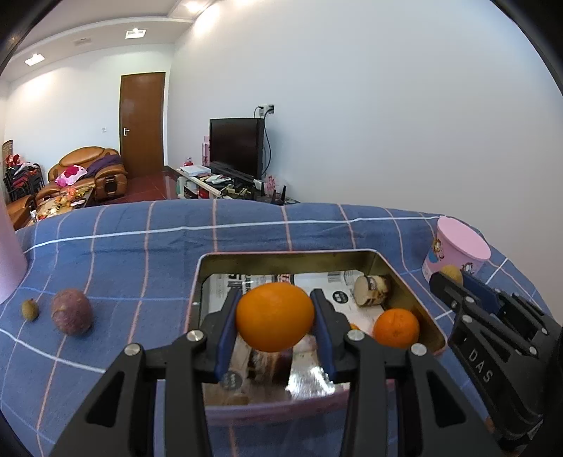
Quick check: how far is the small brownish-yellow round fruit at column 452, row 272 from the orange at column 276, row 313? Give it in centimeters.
approximately 14.6 cm

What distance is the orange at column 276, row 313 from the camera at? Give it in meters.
approximately 0.090 m

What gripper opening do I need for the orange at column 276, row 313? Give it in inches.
approximately 1.5 in

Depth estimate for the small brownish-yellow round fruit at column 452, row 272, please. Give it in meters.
approximately 0.127 m

